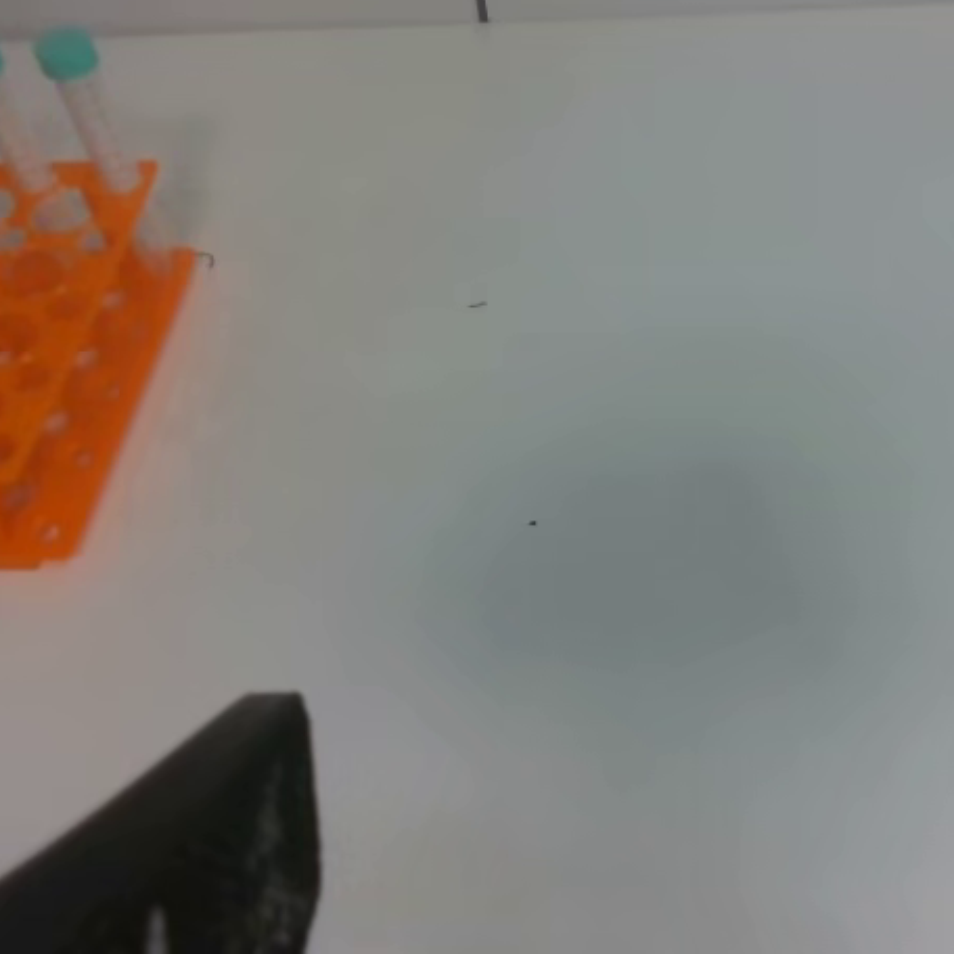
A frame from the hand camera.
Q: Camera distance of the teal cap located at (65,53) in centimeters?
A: approx. 48.0 cm
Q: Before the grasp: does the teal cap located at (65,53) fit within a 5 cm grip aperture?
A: yes
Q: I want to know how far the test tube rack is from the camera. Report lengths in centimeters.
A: approx. 48.4 cm
